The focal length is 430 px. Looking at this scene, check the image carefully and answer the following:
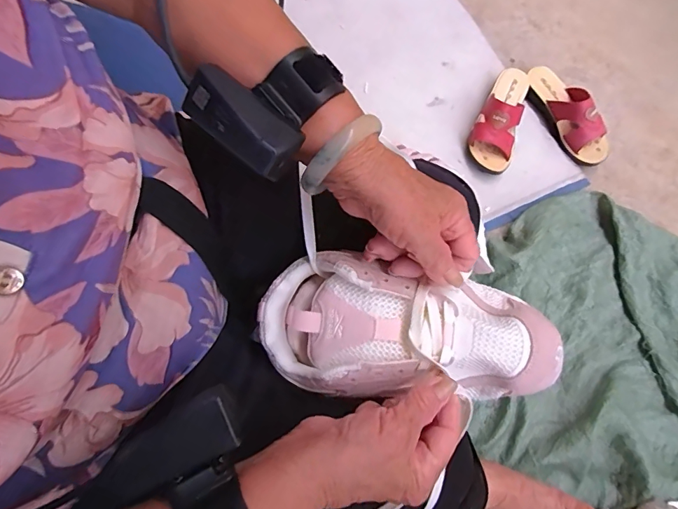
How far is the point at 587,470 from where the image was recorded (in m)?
0.668

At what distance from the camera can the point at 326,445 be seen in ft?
0.802

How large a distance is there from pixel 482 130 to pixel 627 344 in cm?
44.9

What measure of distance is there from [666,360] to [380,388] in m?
0.657

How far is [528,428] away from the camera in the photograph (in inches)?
27.83

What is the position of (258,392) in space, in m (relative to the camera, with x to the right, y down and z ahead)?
(-0.061, 0.104, 0.325)

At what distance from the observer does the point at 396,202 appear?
0.873 feet

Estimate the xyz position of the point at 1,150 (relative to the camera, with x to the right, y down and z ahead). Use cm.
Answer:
(-14.1, -4.3, 18.1)

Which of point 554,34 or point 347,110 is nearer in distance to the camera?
point 347,110

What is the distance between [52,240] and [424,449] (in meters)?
0.237

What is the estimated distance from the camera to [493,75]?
904 millimetres

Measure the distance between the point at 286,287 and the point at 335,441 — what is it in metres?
0.130

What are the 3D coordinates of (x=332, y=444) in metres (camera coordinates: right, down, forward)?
(-0.004, 0.108, 0.245)

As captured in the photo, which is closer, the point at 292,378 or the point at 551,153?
the point at 292,378

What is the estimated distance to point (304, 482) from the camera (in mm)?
235

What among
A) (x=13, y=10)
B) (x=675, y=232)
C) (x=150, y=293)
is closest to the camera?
(x=13, y=10)

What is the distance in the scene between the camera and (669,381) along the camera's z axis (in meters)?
0.706

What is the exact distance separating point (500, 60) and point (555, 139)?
216mm

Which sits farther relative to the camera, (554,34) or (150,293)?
(554,34)

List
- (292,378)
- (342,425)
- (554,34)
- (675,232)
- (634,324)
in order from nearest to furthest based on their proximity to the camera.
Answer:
(342,425)
(292,378)
(634,324)
(675,232)
(554,34)

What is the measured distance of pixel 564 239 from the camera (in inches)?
31.05

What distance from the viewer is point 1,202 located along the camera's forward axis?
0.182 meters

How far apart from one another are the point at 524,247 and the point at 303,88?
1.947 feet
